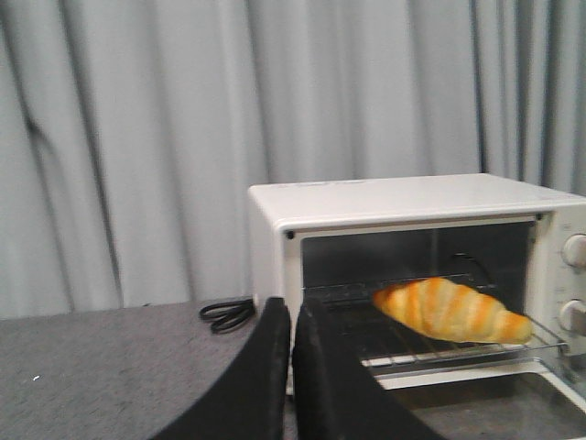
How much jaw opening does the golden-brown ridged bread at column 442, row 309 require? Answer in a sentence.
The golden-brown ridged bread at column 442, row 309 measures 5.9 centimetres across.
